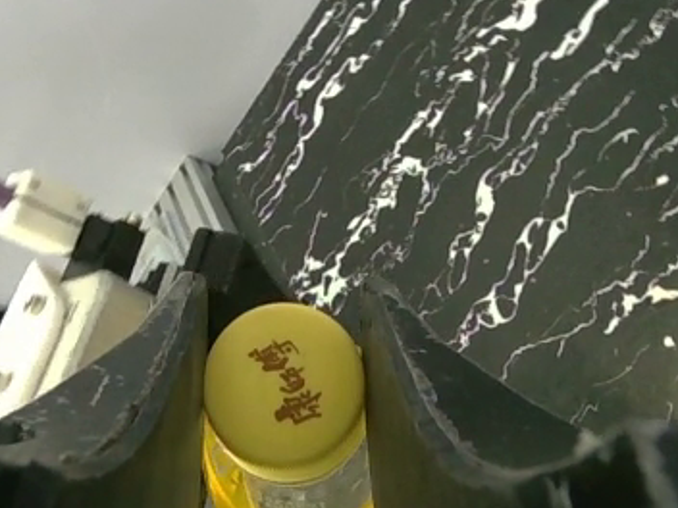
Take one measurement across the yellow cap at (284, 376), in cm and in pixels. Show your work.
Real span ≈ 3.1 cm
Opposite edges: (284, 303), (284, 482)
Apparent span = 482 − 303 = 179 px
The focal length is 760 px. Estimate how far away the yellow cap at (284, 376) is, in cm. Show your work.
Depth = focal length × real span ÷ apparent span = 760 × 3.1 ÷ 179 = 13.2 cm
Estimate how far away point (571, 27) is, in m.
0.50
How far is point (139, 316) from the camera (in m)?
0.18
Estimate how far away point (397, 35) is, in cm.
63.7
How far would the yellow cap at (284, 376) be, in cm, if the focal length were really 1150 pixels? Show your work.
Depth = focal length × real span ÷ apparent span = 1150 × 3.1 ÷ 179 = 19.9 cm
